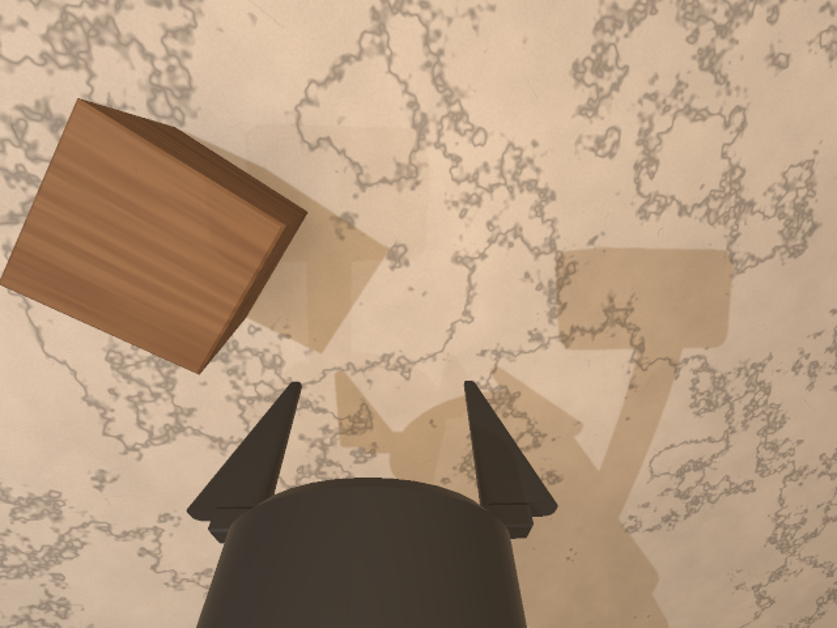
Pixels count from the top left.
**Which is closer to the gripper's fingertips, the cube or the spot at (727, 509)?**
From the fingertips, the nearer of the cube and the spot at (727, 509) is the cube.

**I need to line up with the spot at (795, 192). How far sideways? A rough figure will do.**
For the fingers to line up with the spot at (795, 192), the hand should shift 186 mm right.

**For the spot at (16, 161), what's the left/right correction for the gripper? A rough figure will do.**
The left-right offset of the spot at (16, 161) with respect to the end effector is 119 mm left.

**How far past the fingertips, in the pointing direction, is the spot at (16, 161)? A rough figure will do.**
Counting only the direction the gripper points, the spot at (16, 161) is ahead of the jaw tips by 40 mm.

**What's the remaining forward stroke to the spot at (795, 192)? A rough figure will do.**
In the pointing direction, the distance still to close between the jaws and the spot at (795, 192) is 73 mm.

